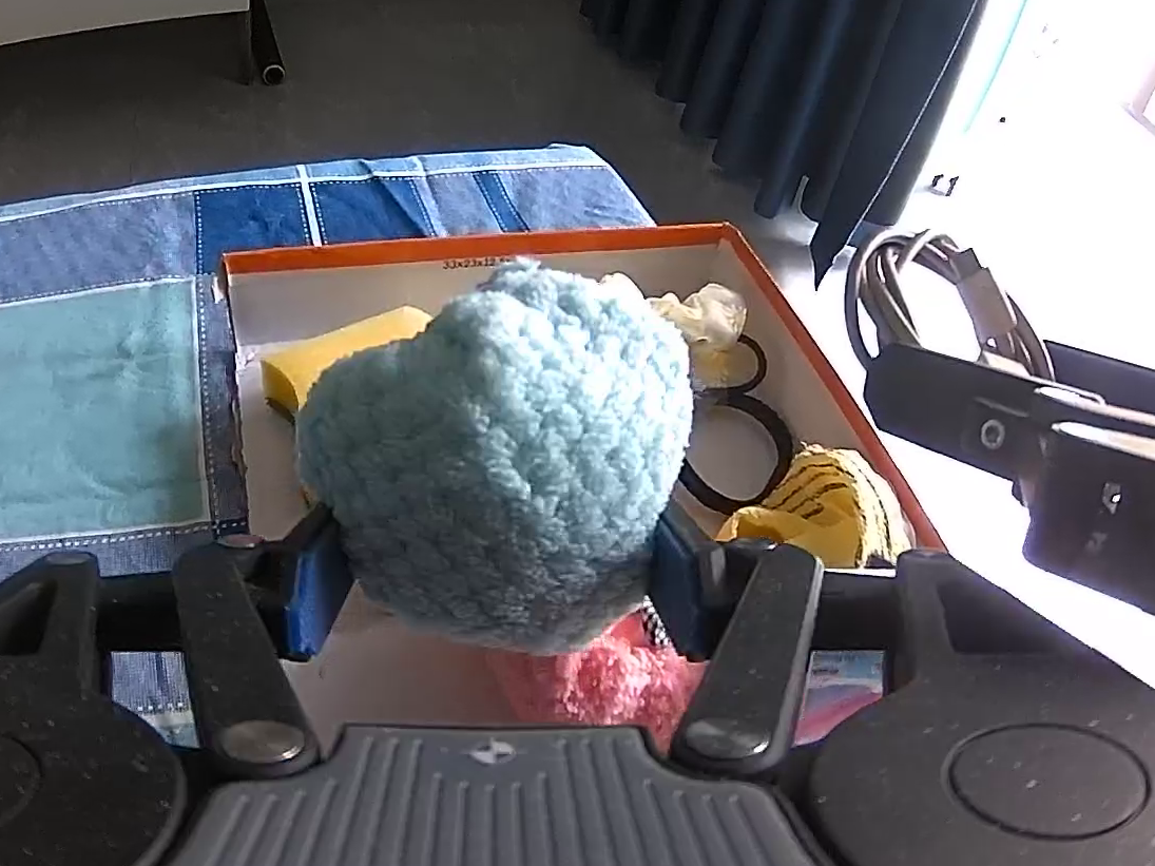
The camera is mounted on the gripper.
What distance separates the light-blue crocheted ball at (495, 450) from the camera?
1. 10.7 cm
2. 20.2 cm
1

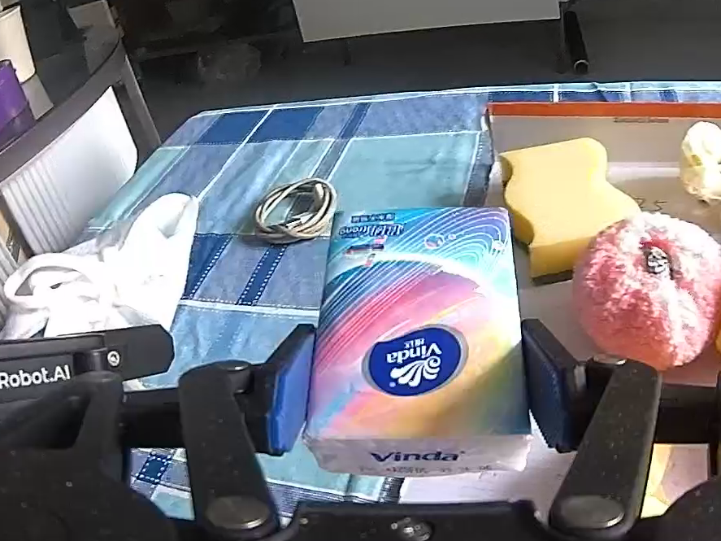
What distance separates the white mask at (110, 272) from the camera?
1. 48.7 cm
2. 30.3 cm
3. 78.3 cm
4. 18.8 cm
4

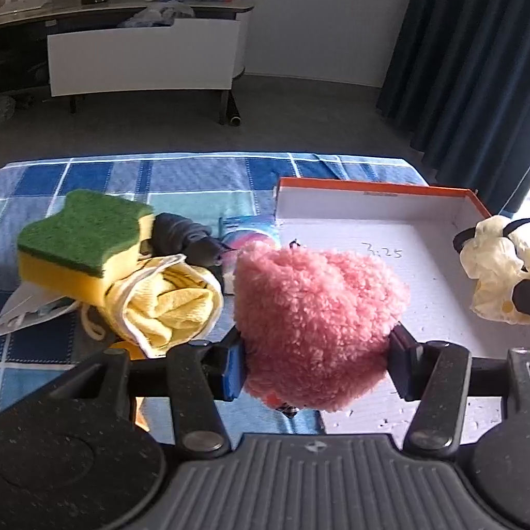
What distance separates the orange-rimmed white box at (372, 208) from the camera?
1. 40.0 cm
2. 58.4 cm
1

